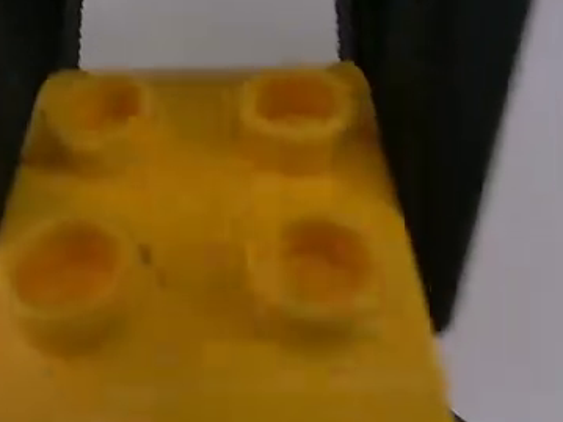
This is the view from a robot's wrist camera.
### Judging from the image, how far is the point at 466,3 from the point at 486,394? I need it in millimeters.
Just about 83 millimeters.

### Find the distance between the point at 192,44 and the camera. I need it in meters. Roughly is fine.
It's roughly 0.16 meters from the lens.

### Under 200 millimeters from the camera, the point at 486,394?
Yes.

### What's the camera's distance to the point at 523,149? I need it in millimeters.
The camera is 140 millimeters from the point at 523,149.

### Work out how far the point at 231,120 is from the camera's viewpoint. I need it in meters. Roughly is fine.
0.05 meters or so.

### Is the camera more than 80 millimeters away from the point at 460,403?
Yes.

